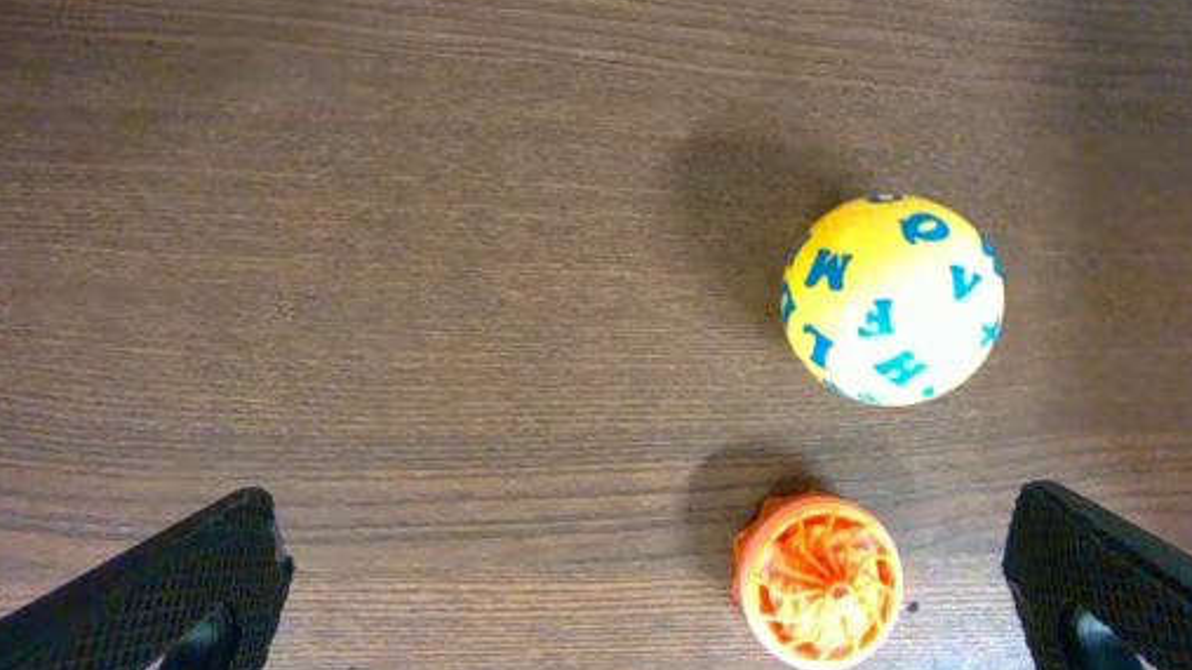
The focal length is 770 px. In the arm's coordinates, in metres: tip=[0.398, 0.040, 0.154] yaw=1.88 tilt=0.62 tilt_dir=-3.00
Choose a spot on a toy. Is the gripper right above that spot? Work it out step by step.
Toy: pixel (817, 551)
Where the gripper would land: (593, 432)
Gap right in the image ≈ 0.070 m
Gap up in the image ≈ -0.034 m
Image right, in the arm's axes = (cos(yaw), sin(yaw)) = (cos(1.88), sin(1.88)) = (-0.304, 0.953)
Image up, in the arm's axes = (-sin(yaw), cos(yaw)) = (-0.953, -0.304)
Move = gap right · image right + gap up · image up = 0.070 · (-0.304, 0.953) + (-0.034) · (-0.953, -0.304) = (0.011, 0.077) m
New position = tip + move = (0.398, 0.040) + (0.011, 0.077) = (0.409, 0.117) m
Length of the move = √(0.011² + 0.077²) = 0.078 m
Lined up (within 0.02 m)? 0.078 ≥ 0.02, so no
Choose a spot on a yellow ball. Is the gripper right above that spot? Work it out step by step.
Yellow ball: pixel (894, 292)
Where the gripper would land: (593, 432)
Gap right in the image ≈ 0.080 m
Gap up in the image ≈ 0.043 m
Image right, in the arm's axes = (cos(yaw), sin(yaw)) = (cos(1.88), sin(1.88)) = (-0.304, 0.953)
Image up, in the arm's axes = (-sin(yaw), cos(yaw)) = (-0.953, -0.304)
Move = gap right · image right + gap up · image up = 0.080 · (-0.304, 0.953) + 0.043 · (-0.953, -0.304) = (-0.065, 0.063) m
New position = tip + move = (0.398, 0.040) + (-0.065, 0.063) = (0.333, 0.103) m
Length of the move = √((-0.065)² + 0.063²) = 0.091 m
Lined up (within 0.02 m)? 0.091 ≥ 0.02, so no
